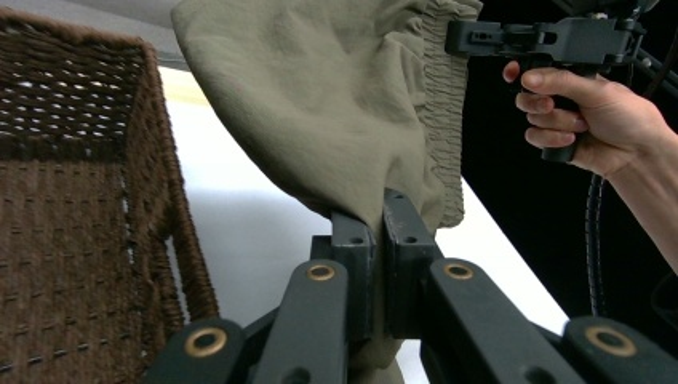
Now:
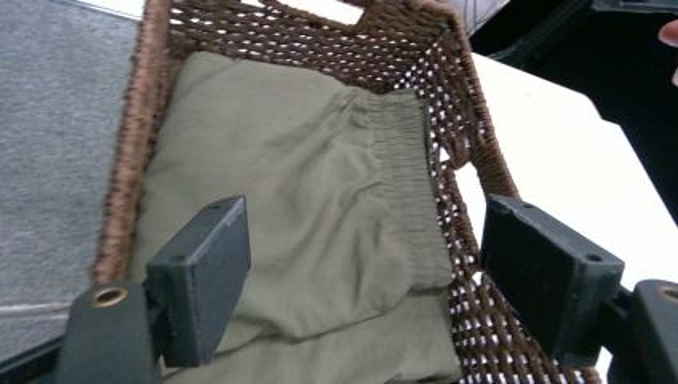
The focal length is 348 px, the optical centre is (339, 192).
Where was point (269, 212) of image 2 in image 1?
out of view
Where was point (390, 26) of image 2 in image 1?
[58, 67]
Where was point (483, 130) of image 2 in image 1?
[171, 184]
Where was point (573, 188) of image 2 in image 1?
hidden
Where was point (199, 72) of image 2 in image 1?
out of view
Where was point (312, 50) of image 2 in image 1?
out of view
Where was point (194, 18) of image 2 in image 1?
out of view
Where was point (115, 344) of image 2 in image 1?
on the gripper
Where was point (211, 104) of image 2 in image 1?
out of view
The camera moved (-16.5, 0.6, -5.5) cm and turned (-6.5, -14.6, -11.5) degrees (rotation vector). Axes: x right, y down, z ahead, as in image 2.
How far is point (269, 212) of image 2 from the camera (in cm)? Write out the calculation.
Match in image 1: out of view, so can't triangulate
Depth: about 27.5 cm
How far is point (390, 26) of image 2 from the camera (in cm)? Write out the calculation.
Match in image 1: (58, 67)
Lens distortion: small
With the camera's turn undone = (58, 67) rotated by (6.5, 14.6, 11.5) degrees = (201, 1)
Parallax in x = 201 - 390 = -189 px
Pixels from centre = 201 - 339 = -138 px
Depth = (focal length * move right - pixels from centre * move ahead) / parallax = (348 * (-16.5) - (-138) * (-5.5)) / (-189) = (-5742 - 759) / (-189) = -6501 / (-189) = 34.4 cm
